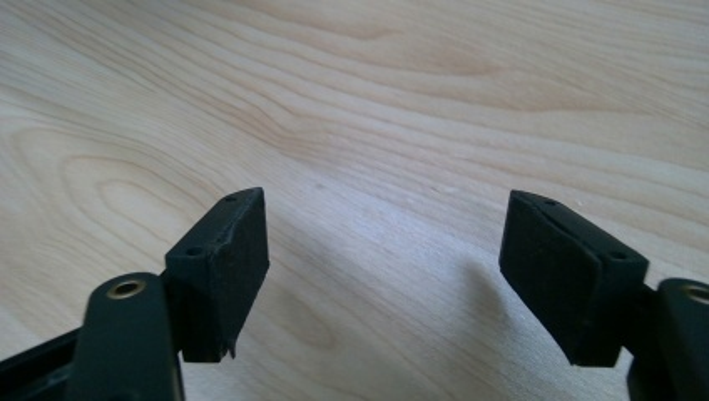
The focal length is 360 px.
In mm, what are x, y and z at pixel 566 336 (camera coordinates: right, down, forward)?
(43, 27, 72)

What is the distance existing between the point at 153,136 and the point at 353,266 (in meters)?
0.098

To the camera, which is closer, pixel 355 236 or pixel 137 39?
pixel 355 236

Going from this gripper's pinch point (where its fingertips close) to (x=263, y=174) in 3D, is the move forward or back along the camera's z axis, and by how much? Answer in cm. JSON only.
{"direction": "forward", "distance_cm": 2.2}

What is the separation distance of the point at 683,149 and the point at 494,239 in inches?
3.28

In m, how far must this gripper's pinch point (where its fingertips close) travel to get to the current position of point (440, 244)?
0.022

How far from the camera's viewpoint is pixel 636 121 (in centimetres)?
14.0

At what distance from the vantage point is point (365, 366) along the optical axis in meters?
0.102

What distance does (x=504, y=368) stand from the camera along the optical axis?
0.101m

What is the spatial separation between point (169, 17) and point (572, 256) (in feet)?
0.670

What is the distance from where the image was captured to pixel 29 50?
0.571ft

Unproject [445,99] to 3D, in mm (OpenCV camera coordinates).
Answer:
(38, -41, 149)

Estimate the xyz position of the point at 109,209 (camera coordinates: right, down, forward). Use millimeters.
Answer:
(-88, 3, 129)

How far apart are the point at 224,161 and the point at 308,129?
3.4 centimetres

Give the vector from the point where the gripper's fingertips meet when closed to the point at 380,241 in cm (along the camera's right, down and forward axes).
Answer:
(0.0, 0.7, 0.7)

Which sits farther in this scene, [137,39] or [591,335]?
[137,39]

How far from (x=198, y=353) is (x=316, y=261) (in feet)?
0.175

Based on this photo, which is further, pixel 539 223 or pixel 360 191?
pixel 360 191

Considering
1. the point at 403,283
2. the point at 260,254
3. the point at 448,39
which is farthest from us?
the point at 448,39

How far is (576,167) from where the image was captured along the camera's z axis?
0.429 feet

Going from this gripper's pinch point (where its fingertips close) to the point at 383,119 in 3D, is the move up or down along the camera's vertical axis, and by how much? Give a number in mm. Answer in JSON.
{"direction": "up", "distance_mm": 39}

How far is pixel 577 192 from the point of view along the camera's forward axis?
0.126 m

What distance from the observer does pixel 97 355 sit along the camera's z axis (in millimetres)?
50

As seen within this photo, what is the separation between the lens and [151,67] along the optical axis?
0.541 ft

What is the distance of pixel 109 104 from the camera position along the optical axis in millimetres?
154

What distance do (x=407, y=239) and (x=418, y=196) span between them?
0.056 feet

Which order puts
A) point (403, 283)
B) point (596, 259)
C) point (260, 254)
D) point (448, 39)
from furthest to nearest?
point (448, 39)
point (403, 283)
point (260, 254)
point (596, 259)
